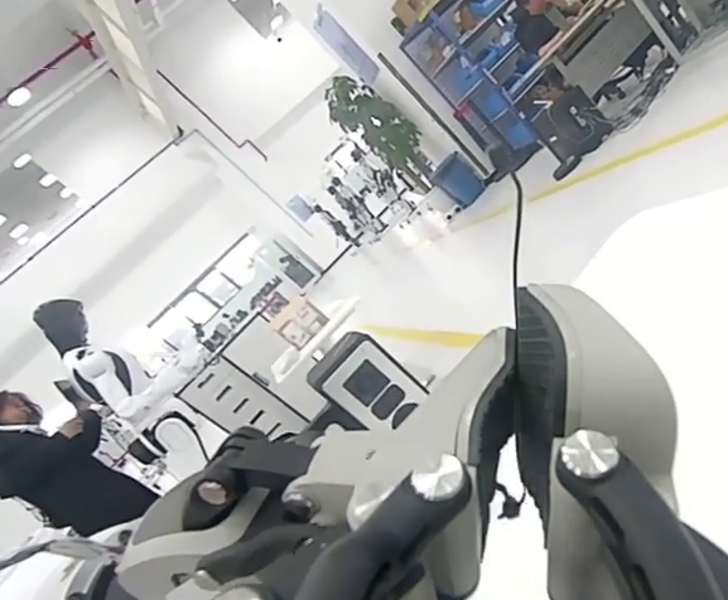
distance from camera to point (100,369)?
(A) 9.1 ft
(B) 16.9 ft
(A)
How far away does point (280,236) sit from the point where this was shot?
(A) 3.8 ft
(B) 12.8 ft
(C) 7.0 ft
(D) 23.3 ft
(D)
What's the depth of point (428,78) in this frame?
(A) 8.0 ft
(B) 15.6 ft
(B)
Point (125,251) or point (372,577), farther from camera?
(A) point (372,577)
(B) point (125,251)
(B)
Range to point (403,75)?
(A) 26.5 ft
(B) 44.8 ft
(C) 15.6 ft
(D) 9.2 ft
(C)
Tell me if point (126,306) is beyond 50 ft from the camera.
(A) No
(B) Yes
(A)
